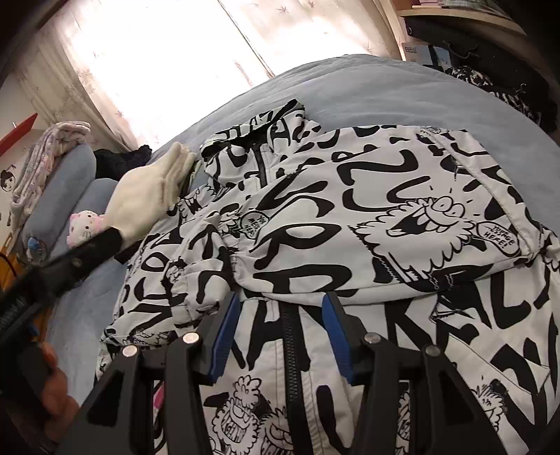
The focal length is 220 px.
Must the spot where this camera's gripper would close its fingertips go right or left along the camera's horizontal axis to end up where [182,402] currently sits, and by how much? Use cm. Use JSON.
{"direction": "left", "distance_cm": 3.0}

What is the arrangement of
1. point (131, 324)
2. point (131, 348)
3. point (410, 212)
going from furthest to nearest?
point (131, 324)
point (410, 212)
point (131, 348)

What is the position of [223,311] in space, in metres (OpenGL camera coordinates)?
(-0.028, -0.035, -0.099)

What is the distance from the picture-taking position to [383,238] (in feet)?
0.541

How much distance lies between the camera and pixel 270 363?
15.0 cm

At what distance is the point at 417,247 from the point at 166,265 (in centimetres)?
32.1

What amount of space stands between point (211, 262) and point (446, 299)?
9.52 inches

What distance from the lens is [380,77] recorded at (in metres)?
0.434

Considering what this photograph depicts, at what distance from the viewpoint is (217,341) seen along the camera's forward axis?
0.077 meters

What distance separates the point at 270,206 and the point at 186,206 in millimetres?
223

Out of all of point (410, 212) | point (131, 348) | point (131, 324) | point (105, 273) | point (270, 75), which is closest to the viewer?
point (131, 348)

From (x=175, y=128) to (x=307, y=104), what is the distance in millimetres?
1004

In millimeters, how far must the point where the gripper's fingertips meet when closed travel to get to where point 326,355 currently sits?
65

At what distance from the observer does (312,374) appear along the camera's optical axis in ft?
0.436

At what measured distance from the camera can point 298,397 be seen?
4.65 inches

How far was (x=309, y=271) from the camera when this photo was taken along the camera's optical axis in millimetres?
187

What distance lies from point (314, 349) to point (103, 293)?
1.816 feet

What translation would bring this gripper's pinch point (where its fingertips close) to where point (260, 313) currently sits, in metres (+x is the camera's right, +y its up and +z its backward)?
(-0.020, -0.034, -0.067)

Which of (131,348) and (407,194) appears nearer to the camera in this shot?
(131,348)

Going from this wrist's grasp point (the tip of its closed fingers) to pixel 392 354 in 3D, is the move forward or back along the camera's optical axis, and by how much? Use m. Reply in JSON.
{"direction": "back", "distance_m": 0.066}

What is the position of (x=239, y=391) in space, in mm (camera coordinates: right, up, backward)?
(-33, -121, -137)

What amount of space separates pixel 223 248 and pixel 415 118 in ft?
1.266

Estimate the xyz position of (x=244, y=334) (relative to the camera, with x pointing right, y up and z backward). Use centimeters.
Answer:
(-3.3, -8.7, -18.2)

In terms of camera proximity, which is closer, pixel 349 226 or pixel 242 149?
pixel 349 226

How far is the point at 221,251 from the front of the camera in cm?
24.9

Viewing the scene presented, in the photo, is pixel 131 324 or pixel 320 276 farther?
pixel 131 324

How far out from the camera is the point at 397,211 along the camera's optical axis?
18.9 cm
